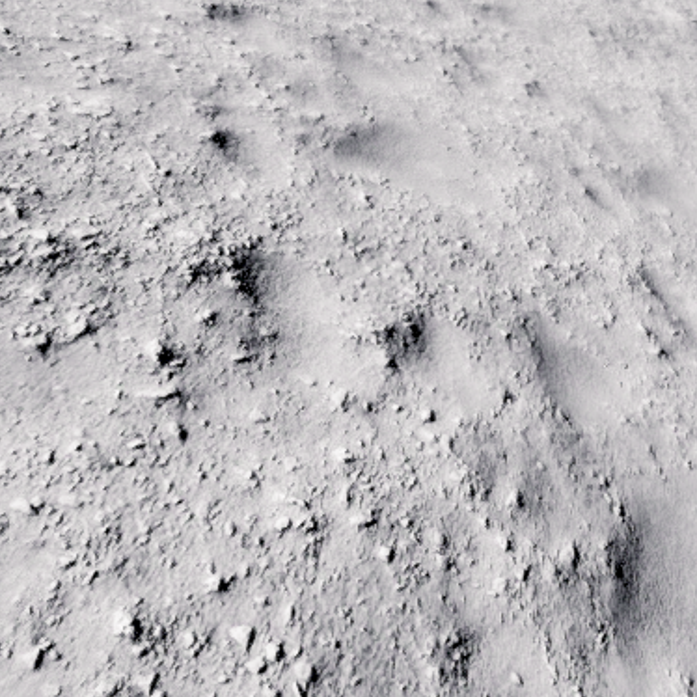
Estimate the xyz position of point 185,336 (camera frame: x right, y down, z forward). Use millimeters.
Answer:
(-824, -47, 3243)

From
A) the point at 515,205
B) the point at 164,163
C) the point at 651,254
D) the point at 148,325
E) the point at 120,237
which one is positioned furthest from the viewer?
the point at 651,254

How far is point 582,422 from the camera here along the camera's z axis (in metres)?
3.97

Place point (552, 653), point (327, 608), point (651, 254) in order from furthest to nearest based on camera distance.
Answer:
point (651, 254) > point (552, 653) > point (327, 608)

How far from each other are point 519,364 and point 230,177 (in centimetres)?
238

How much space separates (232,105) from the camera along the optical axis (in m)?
5.05

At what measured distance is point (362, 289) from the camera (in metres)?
4.04

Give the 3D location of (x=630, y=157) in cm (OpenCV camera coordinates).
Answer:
(379, -253, 781)

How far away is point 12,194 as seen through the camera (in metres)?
3.51

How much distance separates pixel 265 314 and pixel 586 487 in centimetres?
223

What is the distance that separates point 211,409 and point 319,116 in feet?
11.3

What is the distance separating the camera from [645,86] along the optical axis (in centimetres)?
989

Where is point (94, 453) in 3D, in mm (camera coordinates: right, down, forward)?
(-1051, 456, 2629)

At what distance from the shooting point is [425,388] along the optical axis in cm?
361

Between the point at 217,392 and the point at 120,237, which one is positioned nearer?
the point at 217,392

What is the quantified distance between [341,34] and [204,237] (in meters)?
4.40

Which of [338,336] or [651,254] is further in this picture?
[651,254]

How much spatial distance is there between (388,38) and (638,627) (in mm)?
7066

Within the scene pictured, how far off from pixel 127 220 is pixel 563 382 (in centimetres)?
302

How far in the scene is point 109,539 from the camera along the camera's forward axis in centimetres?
240

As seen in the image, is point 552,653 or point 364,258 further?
point 364,258

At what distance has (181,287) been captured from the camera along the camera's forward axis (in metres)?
3.47

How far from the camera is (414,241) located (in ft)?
15.4
